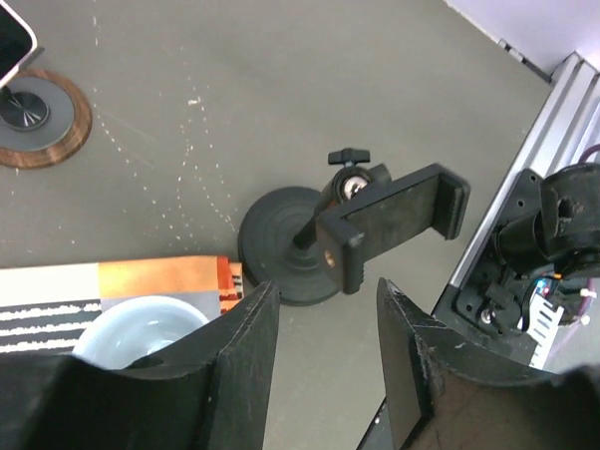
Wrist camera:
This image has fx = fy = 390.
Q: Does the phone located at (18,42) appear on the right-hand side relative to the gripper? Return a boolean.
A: false
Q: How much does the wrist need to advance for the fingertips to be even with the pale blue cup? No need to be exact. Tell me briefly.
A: It's 4 centimeters.
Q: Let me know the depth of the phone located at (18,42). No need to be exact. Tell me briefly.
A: 27 centimeters from the camera.
